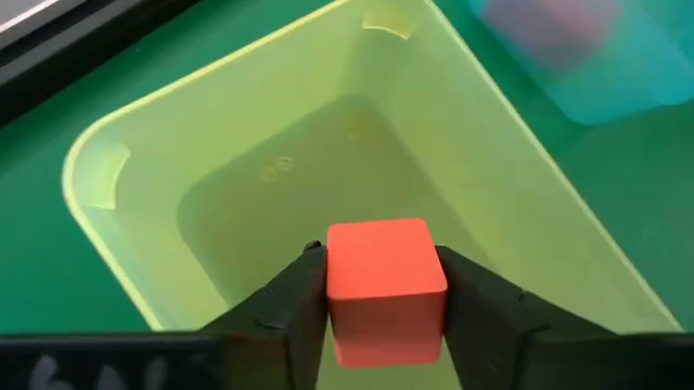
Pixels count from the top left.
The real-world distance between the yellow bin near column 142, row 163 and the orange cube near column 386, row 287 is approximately 9 cm.
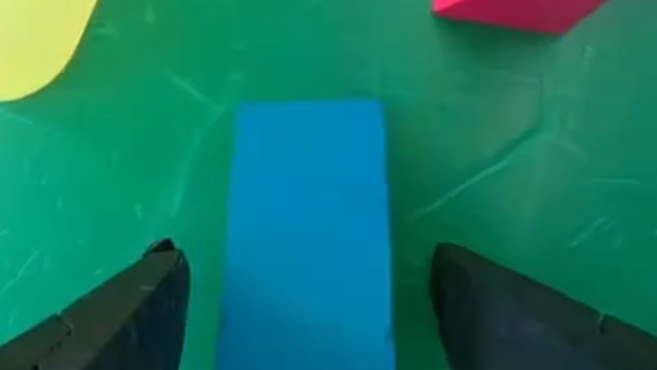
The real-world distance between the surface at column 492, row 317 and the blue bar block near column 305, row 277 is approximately 3 cm.
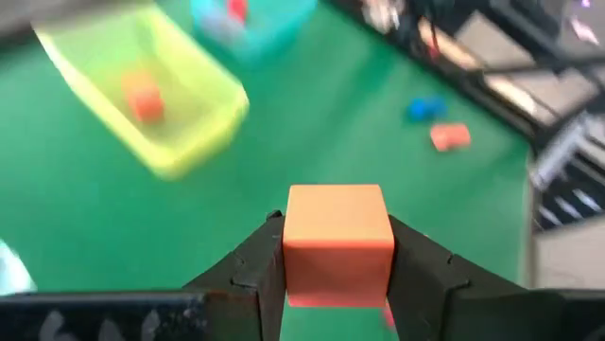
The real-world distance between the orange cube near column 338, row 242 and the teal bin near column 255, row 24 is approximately 52 cm.
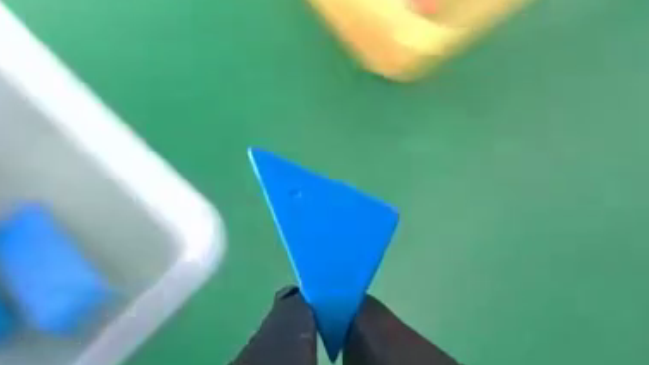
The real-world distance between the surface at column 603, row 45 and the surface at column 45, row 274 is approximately 33 cm.
